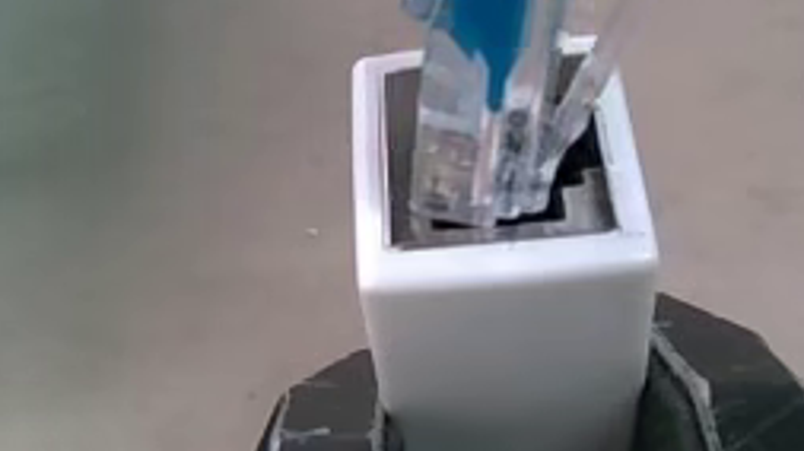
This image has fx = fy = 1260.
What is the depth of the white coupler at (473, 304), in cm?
7.8
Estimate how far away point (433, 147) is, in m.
0.075
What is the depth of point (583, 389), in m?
0.082
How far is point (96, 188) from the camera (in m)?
0.119
